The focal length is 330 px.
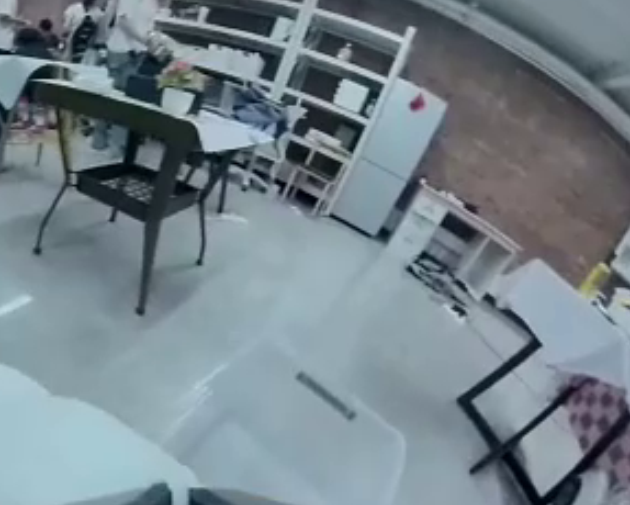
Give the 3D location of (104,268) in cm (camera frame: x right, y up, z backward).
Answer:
(-83.5, -3.9, -116.9)

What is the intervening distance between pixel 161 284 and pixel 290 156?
110.56 inches

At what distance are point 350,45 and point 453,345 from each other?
3.091 metres

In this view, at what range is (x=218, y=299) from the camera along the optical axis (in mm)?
1388

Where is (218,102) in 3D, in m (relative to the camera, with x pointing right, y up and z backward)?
(-0.968, 1.731, -3.647)

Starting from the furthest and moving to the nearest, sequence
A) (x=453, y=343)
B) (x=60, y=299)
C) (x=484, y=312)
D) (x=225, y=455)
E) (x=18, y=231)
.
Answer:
(x=484, y=312) > (x=453, y=343) > (x=18, y=231) > (x=60, y=299) > (x=225, y=455)

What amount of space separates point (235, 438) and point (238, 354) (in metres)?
0.334

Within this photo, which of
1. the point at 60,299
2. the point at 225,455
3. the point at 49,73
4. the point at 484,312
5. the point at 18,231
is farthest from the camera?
the point at 484,312

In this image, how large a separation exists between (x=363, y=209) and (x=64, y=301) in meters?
3.286

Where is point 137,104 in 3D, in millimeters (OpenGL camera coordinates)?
(-442, 428, -809)

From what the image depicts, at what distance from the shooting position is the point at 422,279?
11.013ft

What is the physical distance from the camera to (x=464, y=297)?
11.411 feet

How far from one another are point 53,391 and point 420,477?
49.30 inches

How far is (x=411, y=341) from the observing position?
2.043 meters

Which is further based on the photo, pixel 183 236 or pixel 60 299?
pixel 183 236

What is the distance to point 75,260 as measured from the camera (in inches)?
44.22

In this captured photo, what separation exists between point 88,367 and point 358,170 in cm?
339.4

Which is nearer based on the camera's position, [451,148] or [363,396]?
[363,396]

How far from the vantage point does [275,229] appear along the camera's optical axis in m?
2.583

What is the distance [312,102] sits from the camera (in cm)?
363.4

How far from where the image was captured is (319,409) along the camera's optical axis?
0.811m

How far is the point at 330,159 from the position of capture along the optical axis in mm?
3792
